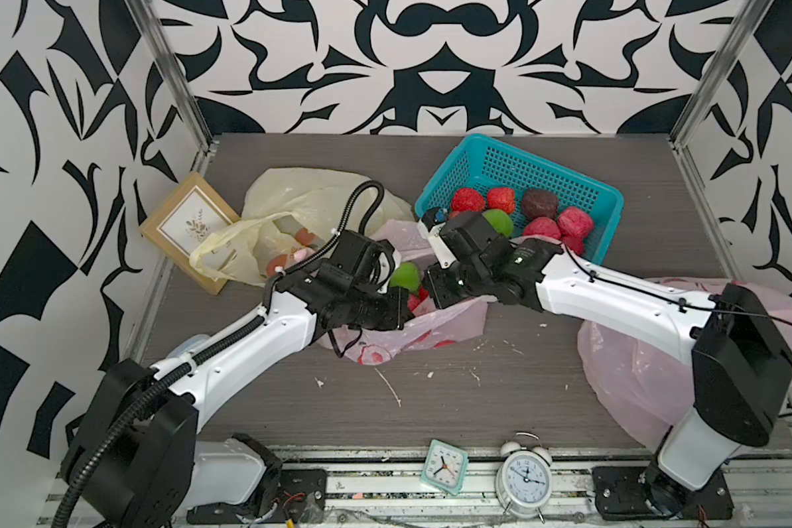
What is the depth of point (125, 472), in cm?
42.4
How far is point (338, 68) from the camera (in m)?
1.11
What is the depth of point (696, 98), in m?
1.17
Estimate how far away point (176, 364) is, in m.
0.45
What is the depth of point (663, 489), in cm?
65.7
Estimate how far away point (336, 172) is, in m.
1.06
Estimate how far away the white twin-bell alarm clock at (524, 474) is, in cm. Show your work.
Endpoints: (496, 468), (552, 480)
Physical size ≈ 8.4 cm
Size in the image = √((552 − 496)² + (480 − 468)²) = 57 px
Focal length ≈ 500 px
Depth = focal length × physical size / size in the image = 500 × 8.4 / 57 = 73.7 cm
